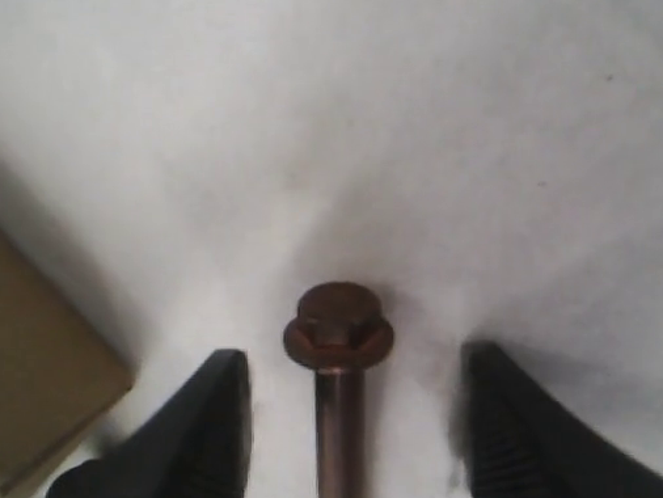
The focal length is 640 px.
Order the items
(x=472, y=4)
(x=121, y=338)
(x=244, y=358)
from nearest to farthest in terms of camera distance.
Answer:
(x=472, y=4), (x=244, y=358), (x=121, y=338)

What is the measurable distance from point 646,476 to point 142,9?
0.369ft

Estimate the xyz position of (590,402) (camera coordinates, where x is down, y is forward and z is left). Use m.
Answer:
(0.027, 0.114, -0.046)

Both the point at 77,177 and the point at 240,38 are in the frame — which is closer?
the point at 240,38

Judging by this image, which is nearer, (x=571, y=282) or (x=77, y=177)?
(x=571, y=282)

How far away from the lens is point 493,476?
0.339 feet

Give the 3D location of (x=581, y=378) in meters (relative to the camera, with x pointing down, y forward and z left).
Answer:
(0.023, 0.114, -0.044)

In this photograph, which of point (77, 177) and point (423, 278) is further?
point (77, 177)

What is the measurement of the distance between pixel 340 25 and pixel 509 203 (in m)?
0.04

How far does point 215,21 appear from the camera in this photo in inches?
4.63

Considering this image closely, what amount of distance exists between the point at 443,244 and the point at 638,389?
41 millimetres

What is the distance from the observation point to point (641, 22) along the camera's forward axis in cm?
9.3

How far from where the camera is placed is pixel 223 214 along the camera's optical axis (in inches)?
5.13

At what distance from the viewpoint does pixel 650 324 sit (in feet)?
0.35

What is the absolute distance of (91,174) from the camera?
0.14 m

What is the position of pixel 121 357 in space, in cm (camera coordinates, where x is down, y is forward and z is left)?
(2.5, 15.3, 4.9)

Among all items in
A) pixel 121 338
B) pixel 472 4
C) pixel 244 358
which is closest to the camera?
pixel 472 4

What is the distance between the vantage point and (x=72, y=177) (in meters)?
0.14

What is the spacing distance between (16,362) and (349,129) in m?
0.09

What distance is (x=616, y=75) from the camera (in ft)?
0.32

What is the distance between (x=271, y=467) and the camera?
14.7cm

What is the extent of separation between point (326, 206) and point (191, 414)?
4.6cm
